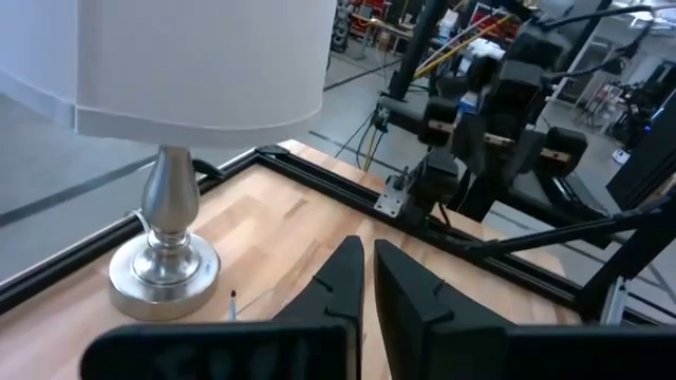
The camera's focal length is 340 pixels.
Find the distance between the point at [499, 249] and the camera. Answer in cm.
Around 65.3 centimeters.
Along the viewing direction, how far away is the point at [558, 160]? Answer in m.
Around 0.412 meters.
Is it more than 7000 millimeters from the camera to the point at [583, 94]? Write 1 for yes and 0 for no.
0
